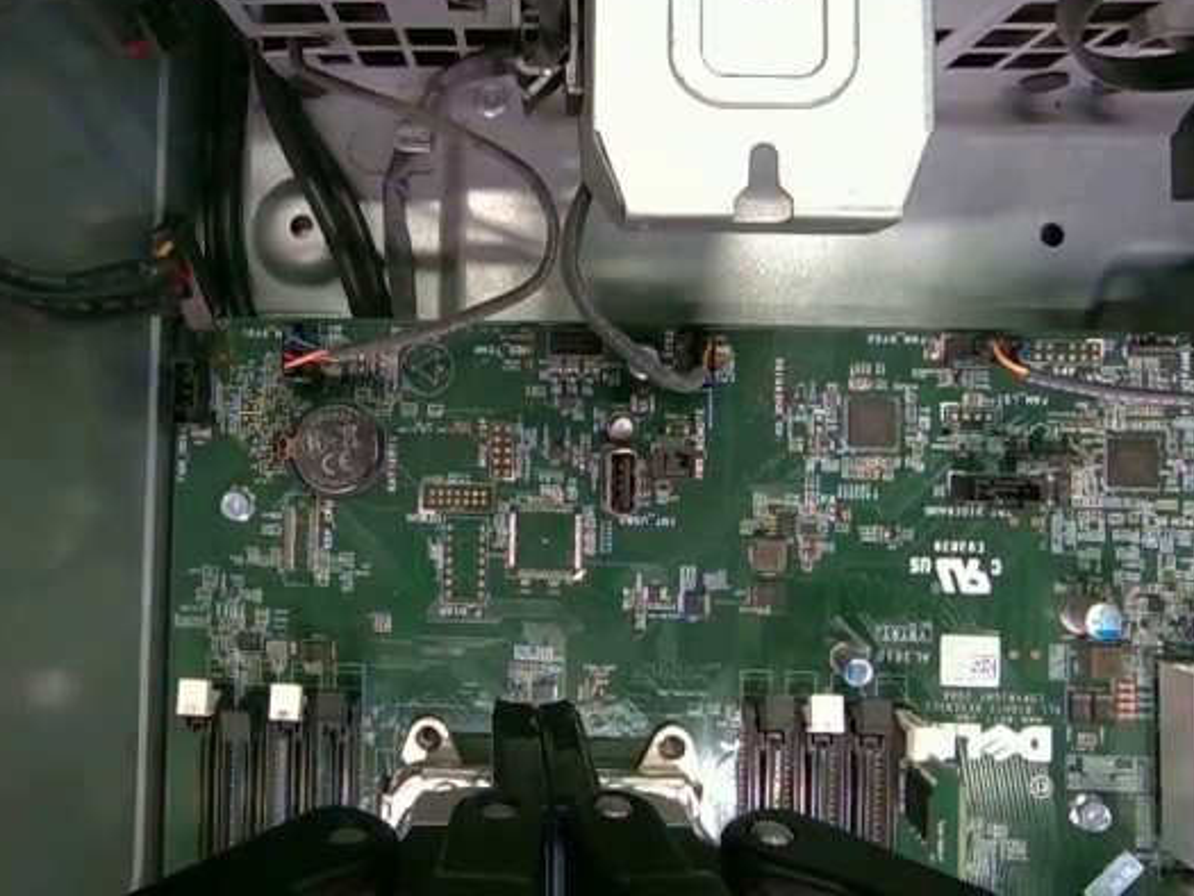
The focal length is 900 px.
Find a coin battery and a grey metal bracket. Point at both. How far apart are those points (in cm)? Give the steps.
Coin battery: pixel (337, 449), depth ≈ 20.6 cm
Grey metal bracket: pixel (767, 12), depth ≈ 12.8 cm
Offset across the image ≈ 10.2 cm
Depth offset = 20.6 - 12.8 = 7.8 cm
Straight-line distance = √(offset across the image² + depth offset²) = √(10.2² + 7.8²) = 12.8 cm
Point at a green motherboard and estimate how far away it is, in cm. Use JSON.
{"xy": [669, 558], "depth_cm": 20.7}
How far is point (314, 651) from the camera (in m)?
0.21
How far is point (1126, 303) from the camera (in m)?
0.22
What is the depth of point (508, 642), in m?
0.21
